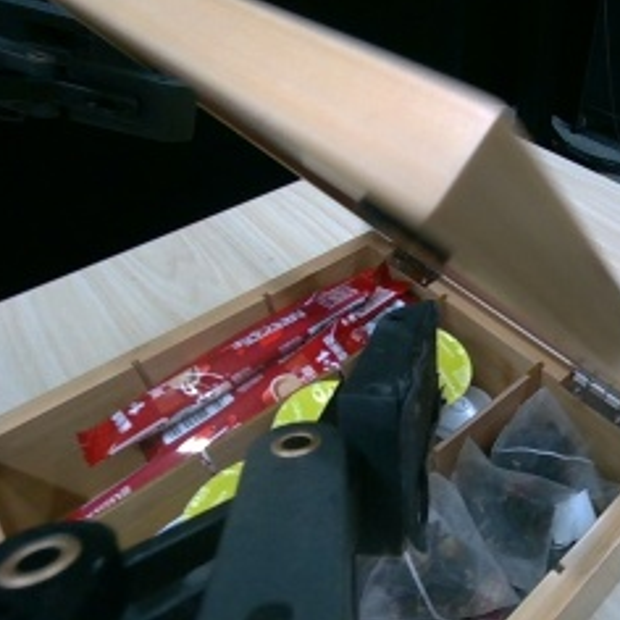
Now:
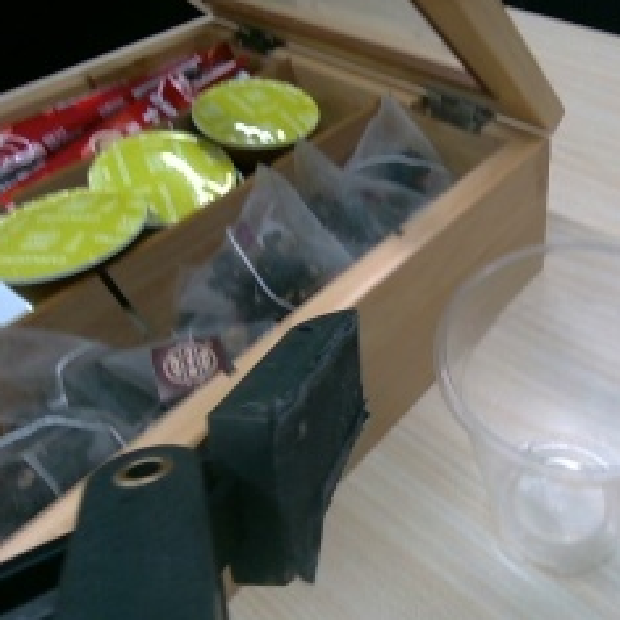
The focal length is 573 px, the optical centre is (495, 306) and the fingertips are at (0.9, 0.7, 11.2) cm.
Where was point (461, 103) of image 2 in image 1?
[605, 391]
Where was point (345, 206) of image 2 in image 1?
[497, 502]
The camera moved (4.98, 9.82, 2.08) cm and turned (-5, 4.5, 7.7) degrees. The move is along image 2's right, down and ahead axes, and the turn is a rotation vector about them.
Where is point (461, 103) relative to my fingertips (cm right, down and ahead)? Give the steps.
In image 1: (605, 391)
Lens distortion: small
With the camera's turn undone = (605, 391) rotated by (5, -4.5, -7.7) degrees = (565, 328)
Shift in y = 328 - 103 = 225 px
Pixels from centre = 328 - 306 = 22 px
Depth = (focal length × move down - pixels from centre × move ahead) / shift = (573 × 9.82 - 22 × 2.08) / 225 = (5626.86 - 45.76) / 225 = 5581.1 / 225 = 24.8 cm
Right of the camera = (x - centre x) × depth / focal length = (461 - 495) × 24.8 / 573 = -1.5 cm
Down from the camera = (y - centre y) × depth / focal length = (103 - 306) × 24.8 / 573 = -8.8 cm
From the fingertips = (right, down, depth) - fingertips = (-1.5, -8.8, 24.8) - (0.9, 0.7, 11.2) = (-2.4, -9.5, 13.6) cm
Between the fingers? no
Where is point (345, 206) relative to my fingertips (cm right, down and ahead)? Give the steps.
In image 1: (497, 502)
Lens distortion: small
With the camera's turn undone = (497, 502) rotated by (5, -4.5, -7.7) degrees = (475, 449)
Shift in y = 449 - 206 = 243 px
Pixels from centre = 449 - 306 = 143 px
Depth = (focal length × move down - pixels from centre × move ahead) / shift = (573 × 9.82 - 143 × 2.08) / 243 = (5626.86 - 297.44) / 243 = 5329.42 / 243 = 21.9 cm
Right of the camera = (x - centre x) × depth / focal length = (345 - 495) × 21.9 / 573 = -5.7 cm
Down from the camera = (y - centre y) × depth / focal length = (206 - 306) × 21.9 / 573 = -3.8 cm
From the fingertips = (right, down, depth) - fingertips = (-5.7, -3.8, 21.9) - (0.9, 0.7, 11.2) = (-6.6, -4.5, 10.7) cm
Between the fingers? no
